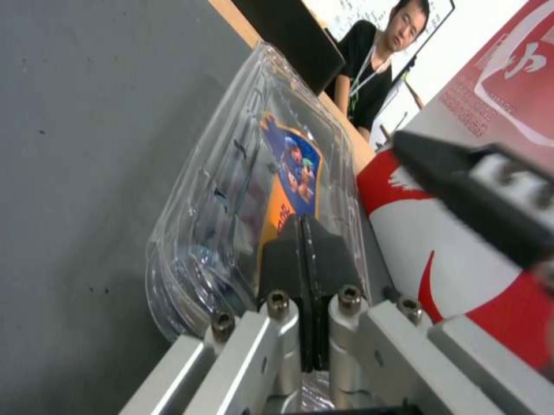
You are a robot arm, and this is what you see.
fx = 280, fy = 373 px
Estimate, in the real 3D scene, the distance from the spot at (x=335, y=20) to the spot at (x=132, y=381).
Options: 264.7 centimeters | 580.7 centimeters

264.7 centimeters

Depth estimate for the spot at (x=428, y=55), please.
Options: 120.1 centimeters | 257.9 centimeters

257.9 centimeters

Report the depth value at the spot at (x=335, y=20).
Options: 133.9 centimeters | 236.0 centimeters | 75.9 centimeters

236.0 centimeters

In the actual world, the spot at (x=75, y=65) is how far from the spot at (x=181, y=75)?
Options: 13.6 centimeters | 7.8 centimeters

7.8 centimeters

